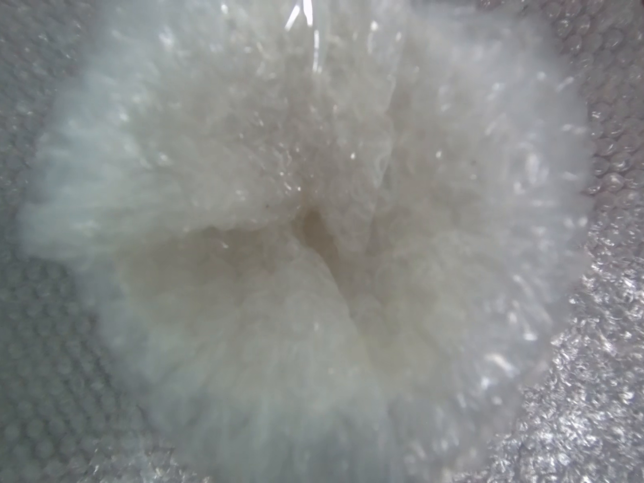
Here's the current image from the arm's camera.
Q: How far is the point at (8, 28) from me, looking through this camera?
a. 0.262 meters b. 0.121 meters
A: b. 0.121 meters
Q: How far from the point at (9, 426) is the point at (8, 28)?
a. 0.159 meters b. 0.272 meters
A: a. 0.159 meters
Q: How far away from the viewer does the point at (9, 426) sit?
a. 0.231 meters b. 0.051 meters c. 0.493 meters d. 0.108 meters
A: d. 0.108 meters
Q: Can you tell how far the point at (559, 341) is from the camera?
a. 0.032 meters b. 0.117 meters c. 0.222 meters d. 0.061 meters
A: b. 0.117 meters
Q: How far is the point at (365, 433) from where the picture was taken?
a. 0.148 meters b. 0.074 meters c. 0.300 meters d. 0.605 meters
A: b. 0.074 meters
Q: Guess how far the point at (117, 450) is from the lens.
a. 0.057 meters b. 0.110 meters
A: b. 0.110 meters
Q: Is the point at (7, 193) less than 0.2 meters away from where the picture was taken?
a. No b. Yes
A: b. Yes
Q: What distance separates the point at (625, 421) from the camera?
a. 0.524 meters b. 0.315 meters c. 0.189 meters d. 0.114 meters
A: d. 0.114 meters
